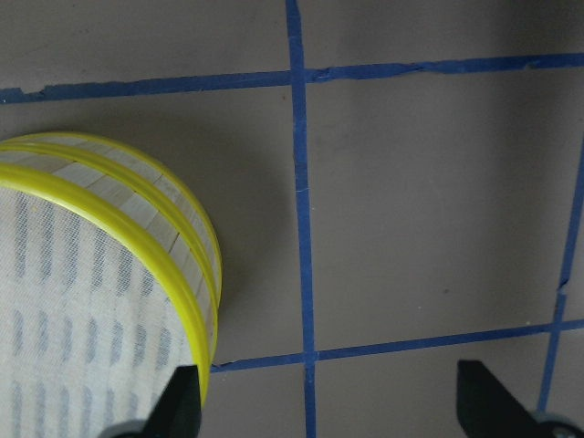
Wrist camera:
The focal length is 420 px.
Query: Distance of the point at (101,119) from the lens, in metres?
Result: It's 0.297 m away.
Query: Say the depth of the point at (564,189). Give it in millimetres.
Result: It's about 354 mm away.
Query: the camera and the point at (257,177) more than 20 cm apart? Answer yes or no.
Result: Yes.
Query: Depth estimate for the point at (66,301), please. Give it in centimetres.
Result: Somewhere near 24.6 cm.
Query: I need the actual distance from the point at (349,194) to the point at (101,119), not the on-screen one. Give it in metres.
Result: That's roughly 0.189 m.
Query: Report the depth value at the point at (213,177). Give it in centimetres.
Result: About 31.9 cm.
